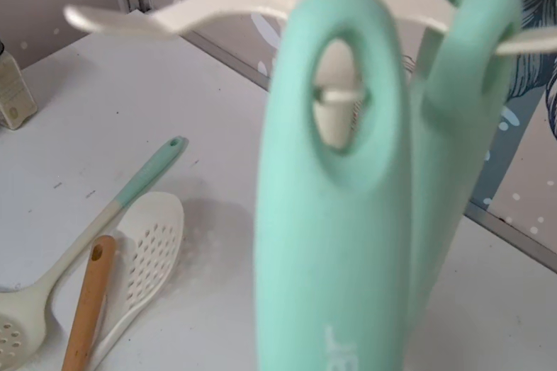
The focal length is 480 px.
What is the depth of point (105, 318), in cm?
43.5
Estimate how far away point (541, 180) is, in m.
0.53
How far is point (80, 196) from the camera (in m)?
0.53
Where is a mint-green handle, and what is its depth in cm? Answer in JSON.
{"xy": [174, 146], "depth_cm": 58.0}
